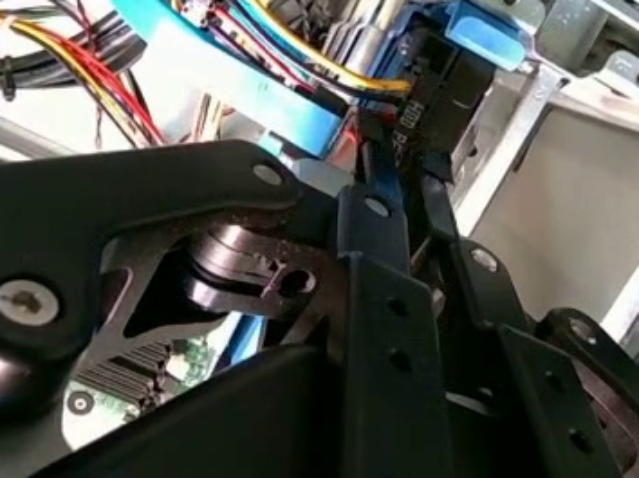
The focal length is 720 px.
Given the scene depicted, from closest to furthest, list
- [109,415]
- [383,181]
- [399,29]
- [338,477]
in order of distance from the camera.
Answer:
[338,477] < [383,181] < [399,29] < [109,415]

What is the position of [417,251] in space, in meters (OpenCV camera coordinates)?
(0.018, 0.002, 0.134)

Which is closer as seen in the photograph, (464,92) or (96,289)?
(96,289)

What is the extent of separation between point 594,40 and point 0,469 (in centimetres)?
14.9

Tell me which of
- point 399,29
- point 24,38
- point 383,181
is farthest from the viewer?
point 24,38

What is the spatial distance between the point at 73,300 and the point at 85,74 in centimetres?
18.2

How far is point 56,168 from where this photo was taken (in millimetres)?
89

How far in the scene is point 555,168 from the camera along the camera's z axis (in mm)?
273

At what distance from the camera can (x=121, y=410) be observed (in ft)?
1.098

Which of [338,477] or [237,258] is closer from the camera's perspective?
[338,477]

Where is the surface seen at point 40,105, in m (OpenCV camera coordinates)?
(-0.119, -0.057, 0.305)

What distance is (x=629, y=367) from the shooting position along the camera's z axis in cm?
11.7

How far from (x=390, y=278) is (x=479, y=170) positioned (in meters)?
0.078

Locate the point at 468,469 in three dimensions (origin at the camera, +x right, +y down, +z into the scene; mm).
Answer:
(18, 27, 84)

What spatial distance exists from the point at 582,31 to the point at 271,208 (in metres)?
0.095

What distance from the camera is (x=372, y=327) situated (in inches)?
3.52

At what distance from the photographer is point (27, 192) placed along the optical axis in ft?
0.272

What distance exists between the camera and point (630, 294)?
167 millimetres

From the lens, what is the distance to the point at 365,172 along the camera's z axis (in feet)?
0.463

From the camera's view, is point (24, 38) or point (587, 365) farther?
point (24, 38)

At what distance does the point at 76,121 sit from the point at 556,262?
206 mm

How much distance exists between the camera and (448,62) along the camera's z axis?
0.529ft
